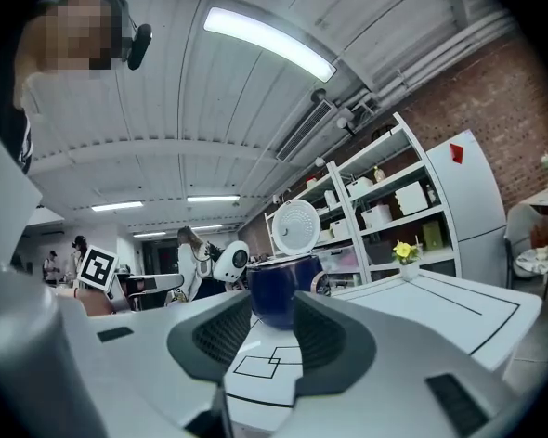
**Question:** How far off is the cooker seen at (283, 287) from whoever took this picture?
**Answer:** 0.37 m

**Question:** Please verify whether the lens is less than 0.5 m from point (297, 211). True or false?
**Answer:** false

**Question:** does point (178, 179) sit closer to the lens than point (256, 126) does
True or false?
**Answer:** false

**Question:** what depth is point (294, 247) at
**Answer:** 0.64 m

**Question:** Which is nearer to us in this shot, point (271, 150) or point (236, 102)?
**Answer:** point (236, 102)

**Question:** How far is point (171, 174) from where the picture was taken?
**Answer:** 2.29 m

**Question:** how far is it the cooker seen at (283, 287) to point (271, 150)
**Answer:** 2.60 m

